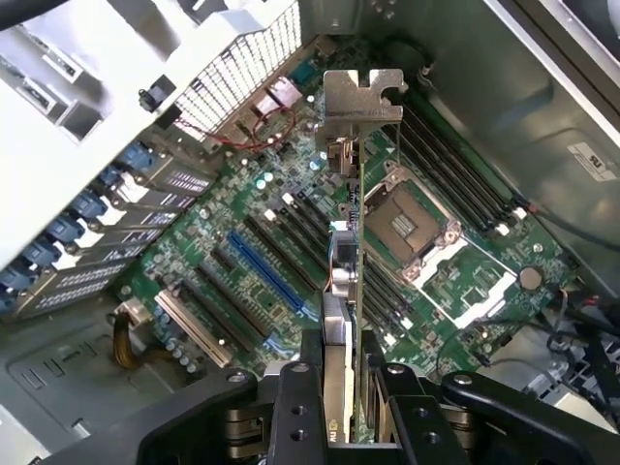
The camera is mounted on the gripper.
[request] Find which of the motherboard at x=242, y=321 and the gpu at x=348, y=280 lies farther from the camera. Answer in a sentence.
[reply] Of the motherboard at x=242, y=321 and the gpu at x=348, y=280, the one farther from the camera is the motherboard.
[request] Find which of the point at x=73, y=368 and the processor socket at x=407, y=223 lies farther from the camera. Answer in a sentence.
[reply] Of the point at x=73, y=368 and the processor socket at x=407, y=223, the one farther from the camera is the processor socket at x=407, y=223.
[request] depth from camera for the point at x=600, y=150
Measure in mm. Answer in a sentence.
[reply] The point at x=600, y=150 sits 215 mm from the camera.
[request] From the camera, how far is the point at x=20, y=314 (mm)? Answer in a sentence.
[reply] In camera coordinates, the point at x=20, y=314 has a depth of 238 mm.
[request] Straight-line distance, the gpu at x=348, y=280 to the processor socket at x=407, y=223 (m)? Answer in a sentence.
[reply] The actual distance between the gpu at x=348, y=280 and the processor socket at x=407, y=223 is close to 0.204 m.
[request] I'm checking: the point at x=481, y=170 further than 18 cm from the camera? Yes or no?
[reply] yes
